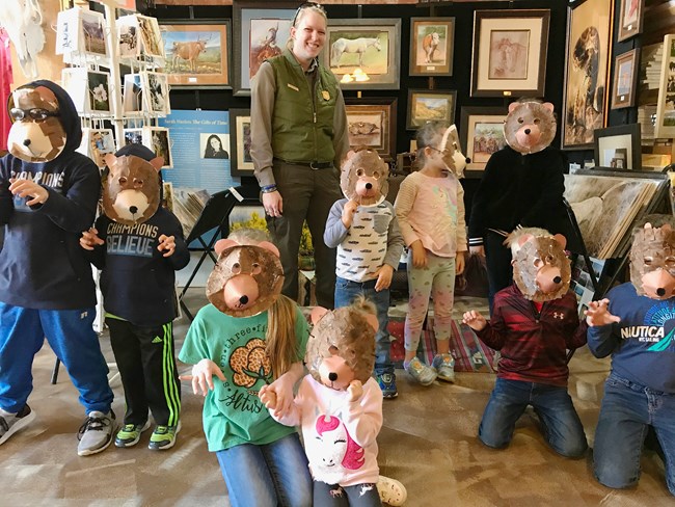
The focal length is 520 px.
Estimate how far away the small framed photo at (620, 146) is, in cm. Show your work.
Endpoints: (593, 147), (641, 147)
Actual size ≈ 23.9 cm
Size in pixels = 641 - 593 = 48 px
Distance = focal length × actual size / size in pixels = 520 × 23.9 / 48 = 258.9 cm
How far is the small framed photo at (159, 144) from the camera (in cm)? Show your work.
Endpoints: (158, 126), (162, 167)
Actual size ≈ 22.2 cm
Size in pixels = √((162 - 158)² + (167 - 126)²) = 41 px
Distance = focal length × actual size / size in pixels = 520 × 22.2 / 41 = 281.6 cm
